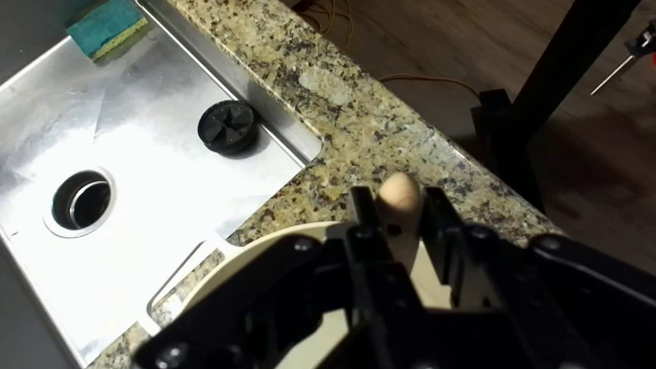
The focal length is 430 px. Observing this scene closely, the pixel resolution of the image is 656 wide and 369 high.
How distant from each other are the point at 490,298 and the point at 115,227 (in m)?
0.613

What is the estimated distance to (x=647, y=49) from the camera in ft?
1.563

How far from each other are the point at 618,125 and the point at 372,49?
2.642ft

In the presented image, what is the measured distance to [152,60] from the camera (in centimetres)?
68.8

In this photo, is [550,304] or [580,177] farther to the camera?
[580,177]

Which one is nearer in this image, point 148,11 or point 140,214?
point 140,214

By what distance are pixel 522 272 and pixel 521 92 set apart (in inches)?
41.20

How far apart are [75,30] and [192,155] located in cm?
30.2

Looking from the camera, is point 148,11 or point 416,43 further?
point 416,43

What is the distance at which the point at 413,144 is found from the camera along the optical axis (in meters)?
0.429

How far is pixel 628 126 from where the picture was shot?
4.277 feet

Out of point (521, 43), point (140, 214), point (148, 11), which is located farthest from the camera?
point (521, 43)

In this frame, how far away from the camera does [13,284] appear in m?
0.557

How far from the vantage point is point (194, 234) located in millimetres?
591

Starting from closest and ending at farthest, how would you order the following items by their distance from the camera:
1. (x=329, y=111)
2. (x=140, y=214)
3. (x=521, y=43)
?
(x=329, y=111), (x=140, y=214), (x=521, y=43)

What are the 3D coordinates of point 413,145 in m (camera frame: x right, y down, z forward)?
(0.086, -0.039, 0.428)

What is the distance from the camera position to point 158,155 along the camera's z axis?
2.087 feet

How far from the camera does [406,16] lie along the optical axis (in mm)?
1498

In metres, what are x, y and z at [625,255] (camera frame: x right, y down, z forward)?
(0.826, 0.197, 1.195)

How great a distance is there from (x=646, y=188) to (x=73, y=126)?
1.448 m

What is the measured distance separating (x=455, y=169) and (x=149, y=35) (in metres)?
0.561

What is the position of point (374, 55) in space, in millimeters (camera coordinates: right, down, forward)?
(162, -447, 1464)

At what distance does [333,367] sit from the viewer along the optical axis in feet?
0.270
